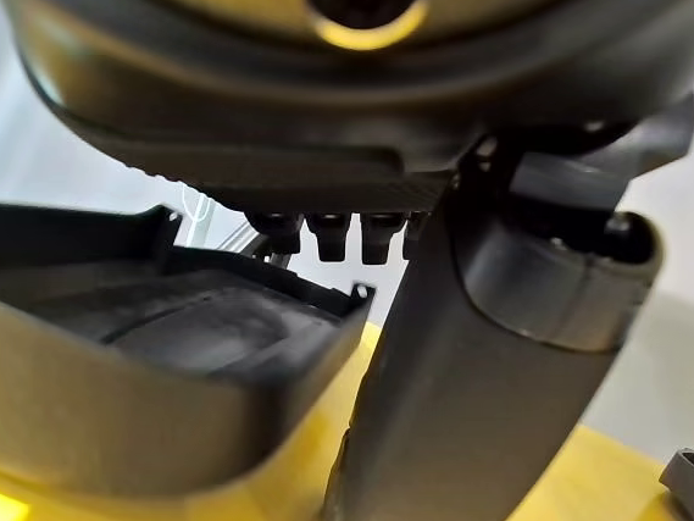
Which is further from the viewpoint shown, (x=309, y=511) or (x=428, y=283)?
(x=309, y=511)

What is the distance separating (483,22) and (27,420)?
10.5cm

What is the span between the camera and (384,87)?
47 millimetres

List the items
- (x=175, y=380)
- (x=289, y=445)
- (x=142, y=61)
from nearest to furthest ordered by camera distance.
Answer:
(x=142, y=61) → (x=175, y=380) → (x=289, y=445)

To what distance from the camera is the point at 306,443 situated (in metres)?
0.120

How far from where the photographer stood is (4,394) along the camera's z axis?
74 mm

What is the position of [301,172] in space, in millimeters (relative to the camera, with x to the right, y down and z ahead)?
(-8, -15, 65)

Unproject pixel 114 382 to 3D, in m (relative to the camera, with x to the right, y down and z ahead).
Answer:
(-0.045, 0.024, 0.072)

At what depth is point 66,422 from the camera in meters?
0.074

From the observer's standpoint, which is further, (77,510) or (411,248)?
(411,248)

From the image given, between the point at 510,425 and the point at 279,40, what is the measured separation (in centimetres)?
6.4

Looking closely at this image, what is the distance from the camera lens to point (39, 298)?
0.132 meters

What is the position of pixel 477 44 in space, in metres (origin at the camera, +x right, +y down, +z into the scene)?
(0.015, -0.025, 0.043)

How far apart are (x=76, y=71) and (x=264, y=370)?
6.5 centimetres

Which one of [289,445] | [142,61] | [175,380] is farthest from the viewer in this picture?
[289,445]

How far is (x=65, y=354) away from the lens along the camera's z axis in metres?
0.072

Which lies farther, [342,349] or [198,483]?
[342,349]

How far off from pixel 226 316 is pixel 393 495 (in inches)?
4.77

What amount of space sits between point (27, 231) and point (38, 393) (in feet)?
0.280

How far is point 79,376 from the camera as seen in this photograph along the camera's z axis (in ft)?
0.237

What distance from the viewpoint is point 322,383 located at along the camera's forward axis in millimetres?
112

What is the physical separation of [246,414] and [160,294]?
0.359 feet

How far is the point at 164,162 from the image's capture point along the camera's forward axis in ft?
0.208
